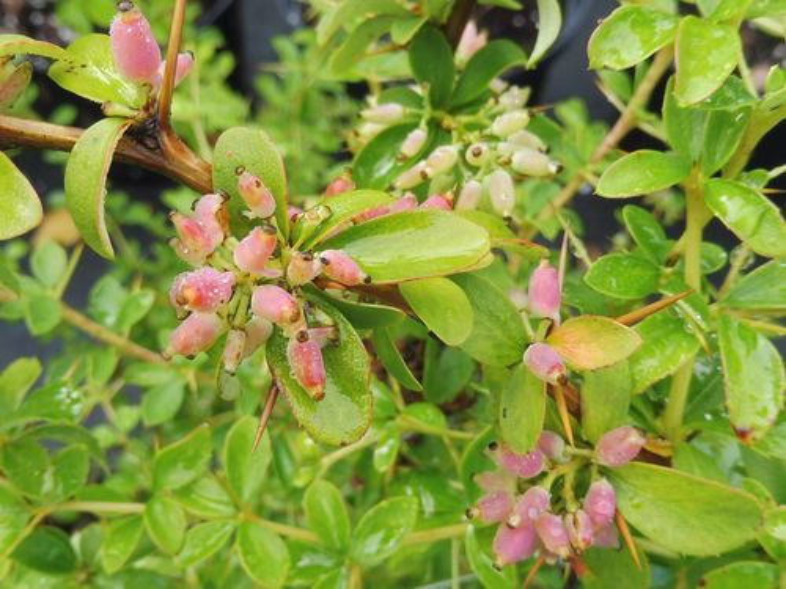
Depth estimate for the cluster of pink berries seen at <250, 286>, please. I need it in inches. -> The depth is 7.0in.
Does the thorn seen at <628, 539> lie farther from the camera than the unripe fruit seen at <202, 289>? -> yep
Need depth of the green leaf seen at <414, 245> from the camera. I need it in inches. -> Its depth is about 7.1in.
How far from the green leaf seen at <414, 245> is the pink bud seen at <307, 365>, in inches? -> It's about 0.8in.
